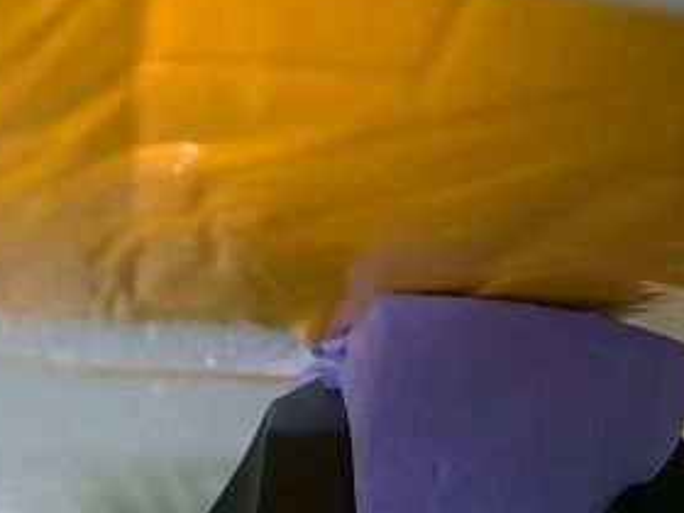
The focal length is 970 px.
How far does the camera sit from the spot at pixel (54, 118)?
a: 6.9 centimeters b: 12.1 centimeters
a

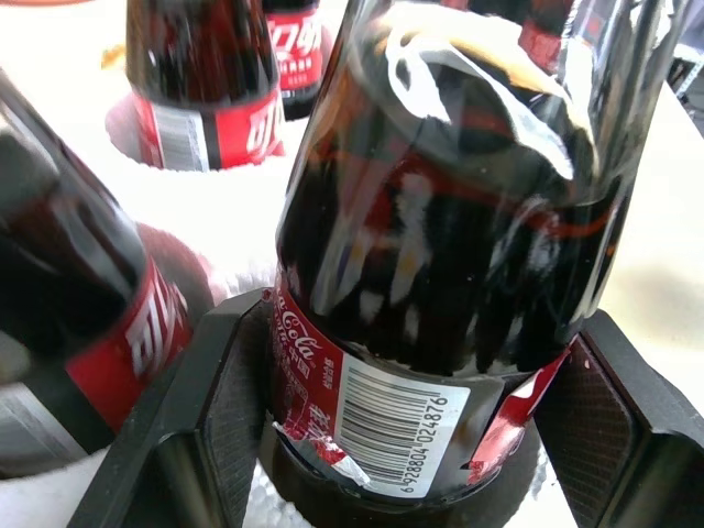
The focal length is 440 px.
How far does the camera sit from the spot at pixel (222, 347)?
a: 7.1 centimeters b: 15.5 centimeters
a

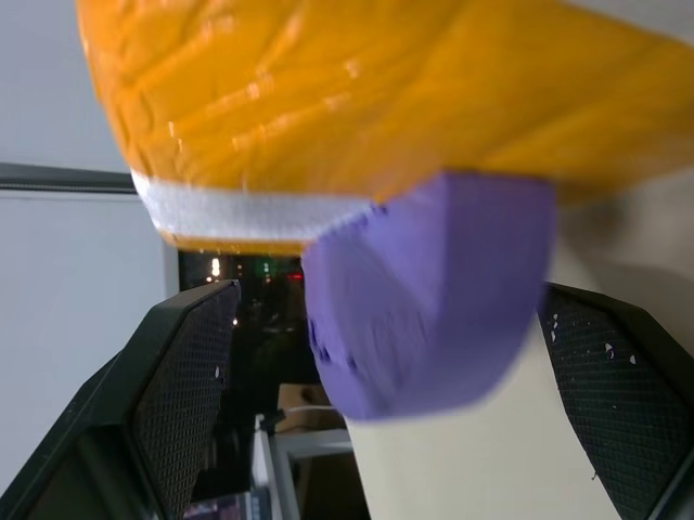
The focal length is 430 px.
How far does the camera sit from the spot at pixel (287, 219)?
a: 5.3 centimeters b: 9.4 centimeters
b

